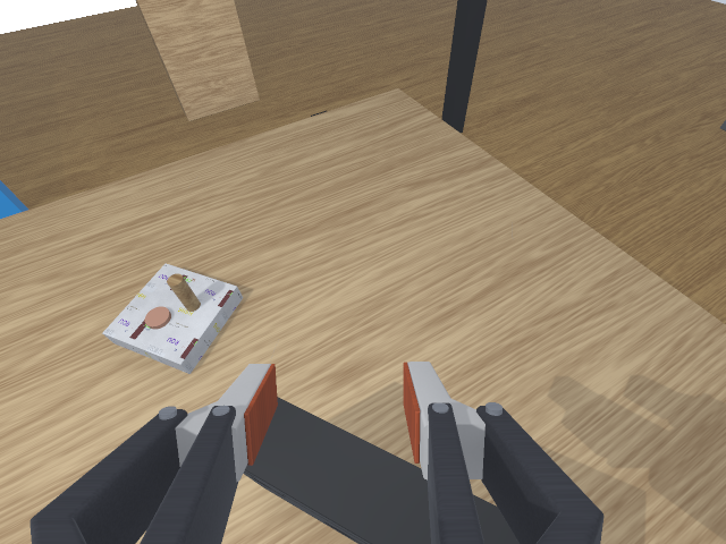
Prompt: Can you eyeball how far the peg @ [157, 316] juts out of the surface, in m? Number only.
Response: 0.006

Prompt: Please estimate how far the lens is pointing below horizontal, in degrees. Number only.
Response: 52

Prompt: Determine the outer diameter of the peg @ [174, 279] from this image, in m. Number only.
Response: 0.018

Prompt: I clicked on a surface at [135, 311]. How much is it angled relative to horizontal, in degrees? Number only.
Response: 0

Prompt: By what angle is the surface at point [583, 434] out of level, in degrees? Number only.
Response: 0

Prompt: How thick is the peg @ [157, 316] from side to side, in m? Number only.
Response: 0.029

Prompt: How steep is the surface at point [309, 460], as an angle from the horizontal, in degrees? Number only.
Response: 0

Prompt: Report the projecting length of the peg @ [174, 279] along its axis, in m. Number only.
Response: 0.055

